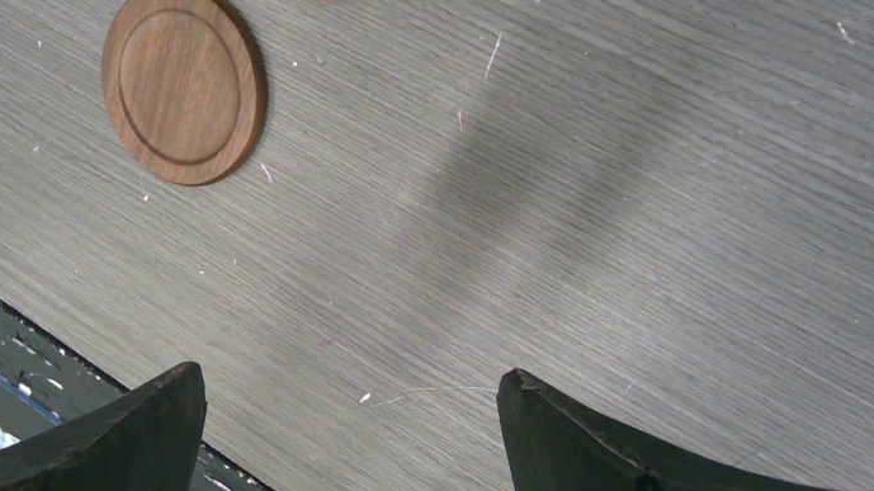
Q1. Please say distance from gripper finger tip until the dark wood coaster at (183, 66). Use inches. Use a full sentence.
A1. Measured from the fingertips, the dark wood coaster is 7.4 in away.

